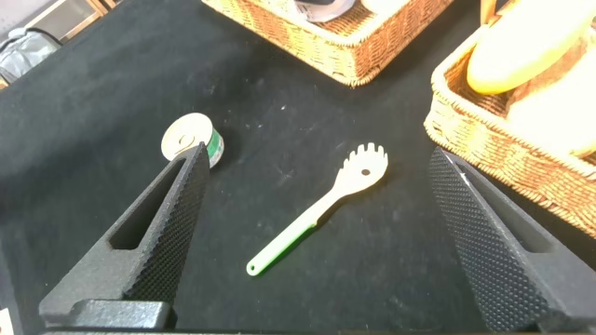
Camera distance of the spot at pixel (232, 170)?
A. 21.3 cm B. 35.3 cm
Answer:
B
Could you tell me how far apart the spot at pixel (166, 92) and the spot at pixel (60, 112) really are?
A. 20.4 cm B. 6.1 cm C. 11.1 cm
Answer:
A
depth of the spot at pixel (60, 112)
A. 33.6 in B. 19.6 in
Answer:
B
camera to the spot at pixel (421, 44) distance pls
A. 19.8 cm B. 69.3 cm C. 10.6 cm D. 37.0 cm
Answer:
D
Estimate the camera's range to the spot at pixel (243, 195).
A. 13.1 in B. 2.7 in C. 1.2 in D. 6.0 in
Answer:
A
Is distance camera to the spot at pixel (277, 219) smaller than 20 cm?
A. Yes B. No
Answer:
B
